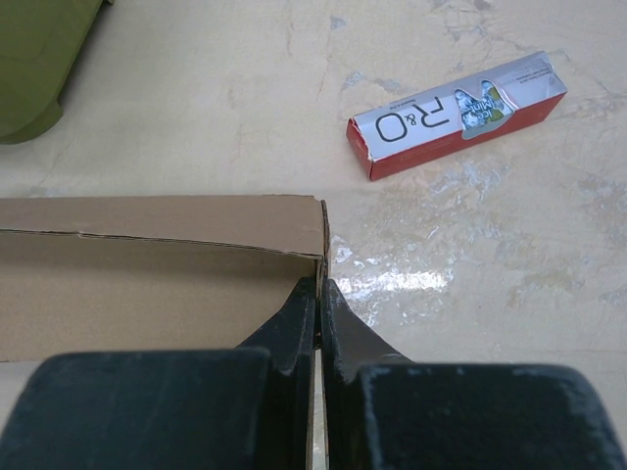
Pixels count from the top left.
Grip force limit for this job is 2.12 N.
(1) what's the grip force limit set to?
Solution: The grip force limit is 2.12 N.
(2) I want to know how far the spot at pixel (601, 205) is from the camera. In centimeters, please.
Solution: 35.1
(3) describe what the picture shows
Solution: A dark gripper is at the edge of a brown cardboard piece on a pale, worn surface, with a small printed carton and part of a green object nearby.
(4) need distance the spot at pixel (261, 305) to the spot at pixel (291, 207)
In centimeters, please.
Solution: 4.2
(5) How far from the camera would you say the spot at pixel (261, 305) is? In centimeters, please.
Solution: 15.2
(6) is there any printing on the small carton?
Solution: yes, on its top
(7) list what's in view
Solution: gripper jaws, cardboard piece, small printed carton, green object, pale surface
(8) Which sits further from the lens, the box @ (146, 285) or the spot at pixel (313, 308)?
Solution: box @ (146, 285)
